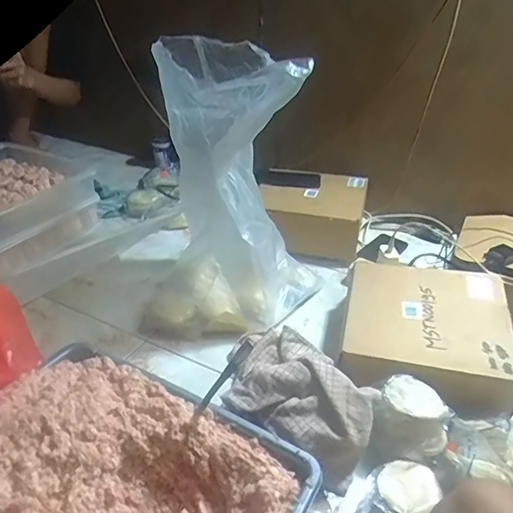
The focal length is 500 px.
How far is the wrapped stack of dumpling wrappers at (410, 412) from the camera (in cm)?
69.9
